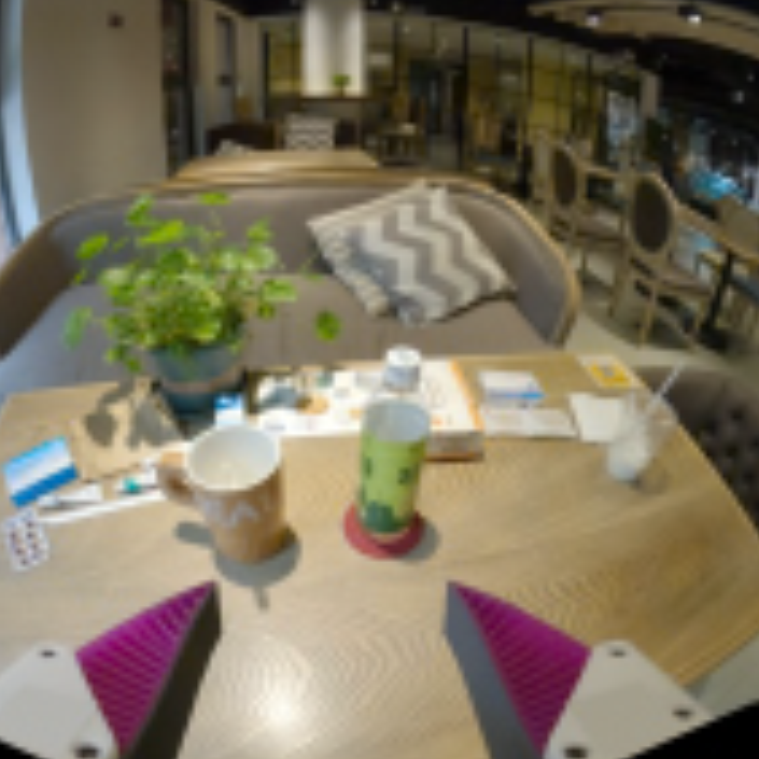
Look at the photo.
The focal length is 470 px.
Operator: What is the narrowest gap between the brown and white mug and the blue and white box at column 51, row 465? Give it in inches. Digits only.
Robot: 7.0
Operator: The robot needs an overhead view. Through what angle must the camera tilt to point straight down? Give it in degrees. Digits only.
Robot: 55
